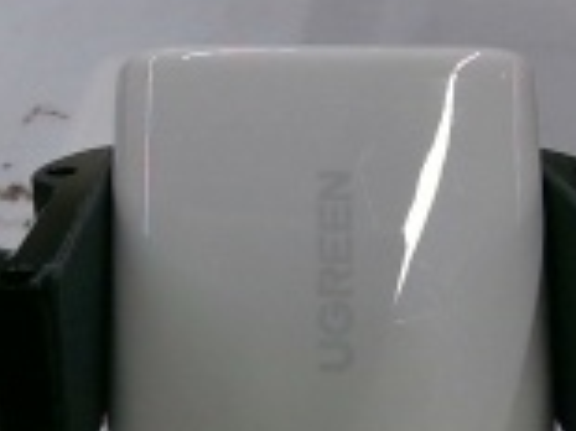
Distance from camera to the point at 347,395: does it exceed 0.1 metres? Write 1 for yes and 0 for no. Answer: 0
